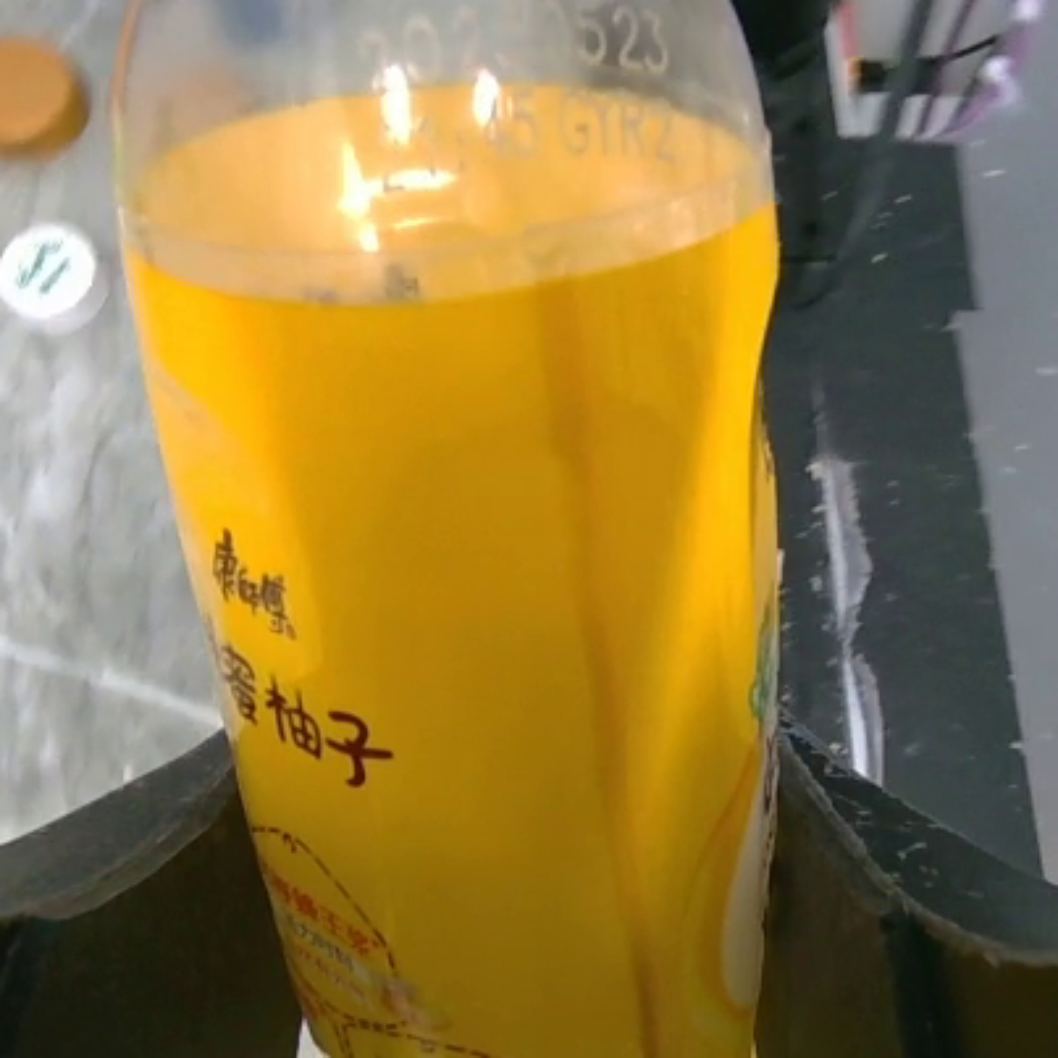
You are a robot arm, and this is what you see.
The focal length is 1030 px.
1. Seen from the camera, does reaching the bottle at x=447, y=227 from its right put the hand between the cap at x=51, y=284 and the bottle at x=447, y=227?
No.
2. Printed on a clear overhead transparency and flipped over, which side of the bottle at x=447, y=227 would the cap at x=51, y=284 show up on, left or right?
Right.
